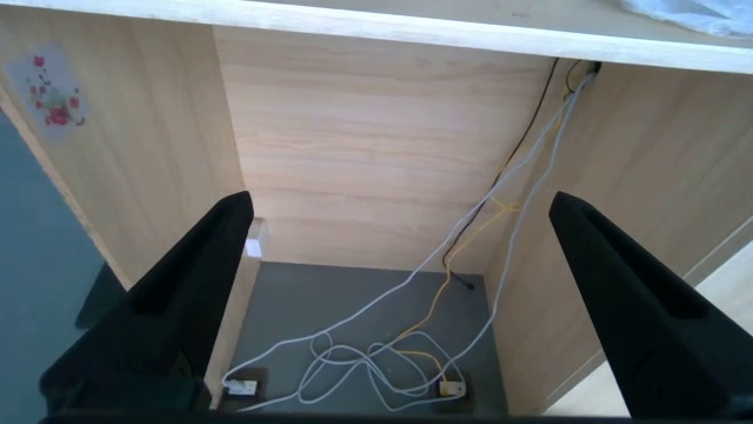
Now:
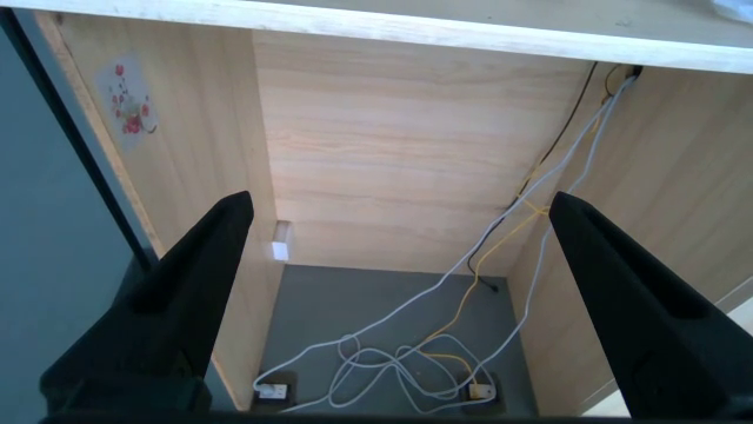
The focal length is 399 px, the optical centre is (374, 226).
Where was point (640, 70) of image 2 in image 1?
[599, 66]
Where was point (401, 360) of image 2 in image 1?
[372, 357]
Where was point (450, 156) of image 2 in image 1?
[418, 153]
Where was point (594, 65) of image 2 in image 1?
[555, 61]
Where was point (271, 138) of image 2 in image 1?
[239, 134]
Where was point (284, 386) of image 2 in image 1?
[254, 383]
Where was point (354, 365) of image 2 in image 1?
[325, 362]
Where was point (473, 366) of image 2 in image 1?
[443, 363]
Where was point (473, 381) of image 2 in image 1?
[443, 377]
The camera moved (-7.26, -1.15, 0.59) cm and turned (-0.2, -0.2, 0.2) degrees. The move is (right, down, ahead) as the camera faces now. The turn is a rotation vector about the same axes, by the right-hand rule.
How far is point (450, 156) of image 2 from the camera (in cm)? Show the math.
Same point in image 1: (418, 153)
Lens distortion: small
Without the rotation = (418, 153) rotated by (0.2, 0.2, -0.2) degrees = (419, 151)
Disparity in x = 419 - 450 = -31 px
Pixels from centre = 419 - 374 = 45 px
Depth = (focal length * move right - pixels from centre * move ahead) / disparity = (399 * (-7.26) - 45 * 0.59) / (-31) = (-2896.74 - 26.55) / (-31) = -2923.29 / (-31) = 94.3 cm
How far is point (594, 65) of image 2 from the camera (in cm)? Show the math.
Same point in image 1: (555, 61)
Lens distortion: small
Without the rotation = (555, 61) rotated by (0.2, 0.2, -0.2) degrees = (556, 58)
Disparity in x = 556 - 594 = -38 px
Pixels from centre = 556 - 374 = 182 px
Depth = (focal length * move right - pixels from centre * move ahead) / disparity = (399 * (-7.26) - 182 * 0.59) / (-38) = (-2896.74 - 107.38) / (-38) = -3004.12 / (-38) = 79.1 cm
